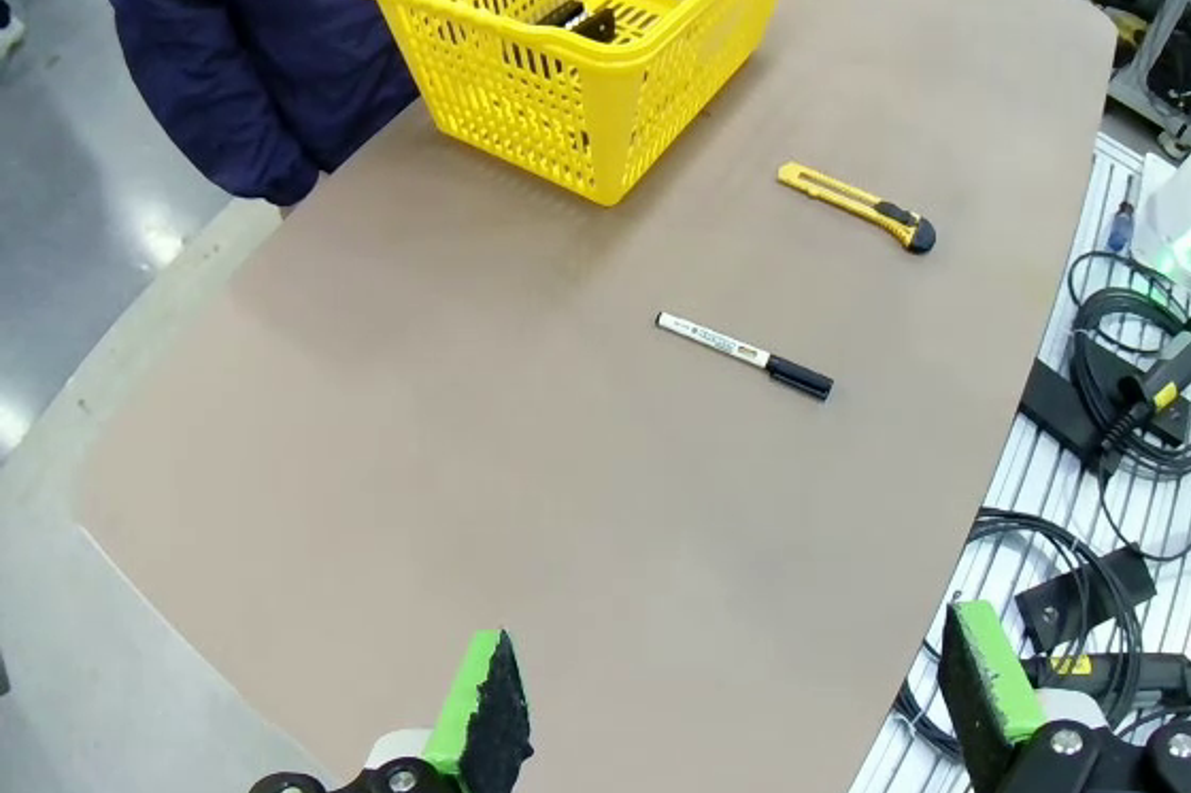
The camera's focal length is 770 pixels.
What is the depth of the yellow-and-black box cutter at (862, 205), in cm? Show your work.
Actual size: about 14.4 cm
Endpoints: (784, 164), (932, 243)
Apparent size = sqrt((932 - 784)^2 + (243 - 164)^2) = 168 px
Distance = focal length * actual size / apparent size = 770 * 14.4 / 168 = 66.0 cm
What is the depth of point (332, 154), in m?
0.766
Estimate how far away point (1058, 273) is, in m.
0.625
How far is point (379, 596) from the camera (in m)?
0.460
